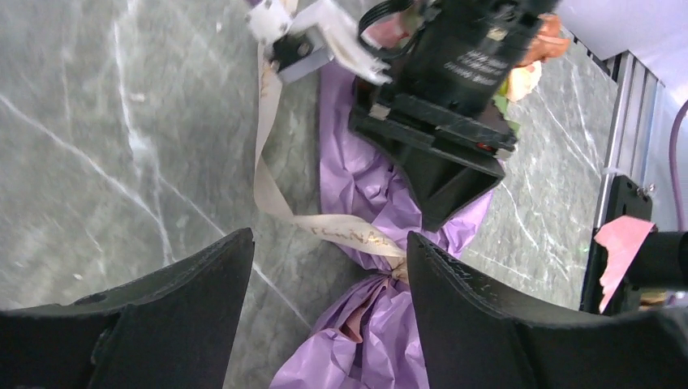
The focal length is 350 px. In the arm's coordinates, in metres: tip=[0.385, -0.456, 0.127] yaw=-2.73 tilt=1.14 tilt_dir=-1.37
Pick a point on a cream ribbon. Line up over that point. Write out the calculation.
Cream ribbon: pixel (345, 230)
Where the gripper would land: (270, 250)
Offset right in the picture ≈ 0.034 m
Offset up in the picture ≈ 0.010 m
Picture right, in the arm's axes = (cos(yaw), sin(yaw)) = (cos(-2.73), sin(-2.73)) = (-0.916, -0.400)
Picture up, in the arm's axes = (-sin(yaw), cos(yaw)) = (0.400, -0.916)
Move = offset right · picture right + offset up · picture up = 0.034 · (-0.916, -0.400) + 0.010 · (0.400, -0.916) = (-0.027, -0.023) m
Target = tip + move = (0.385, -0.456) + (-0.027, -0.023) = (0.358, -0.479) m
Length of the move = √((-0.027)² + (-0.023)²) = 0.035 m
Lined up before the move (within 0.02 m)? 0.035 ≥ 0.02, so no
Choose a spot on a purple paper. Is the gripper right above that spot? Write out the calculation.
Purple paper: pixel (347, 358)
Where the gripper would land: (270, 250)
Offset right in the picture ≈ 0.038 m
Offset up in the picture ≈ -0.065 m
Picture right, in the arm's axes = (cos(yaw), sin(yaw)) = (cos(-2.73), sin(-2.73)) = (-0.916, -0.400)
Picture up, in the arm's axes = (-sin(yaw), cos(yaw)) = (0.400, -0.916)
Move = offset right · picture right + offset up · picture up = 0.038 · (-0.916, -0.400) + (-0.065) · (0.400, -0.916) = (-0.061, 0.044) m
Target = tip + move = (0.385, -0.456) + (-0.061, 0.044) = (0.324, -0.412) m
Length of the move = √((-0.061)² + 0.044²) = 0.075 m
Lined up (within 0.02 m)? 0.075 ≥ 0.02, so no
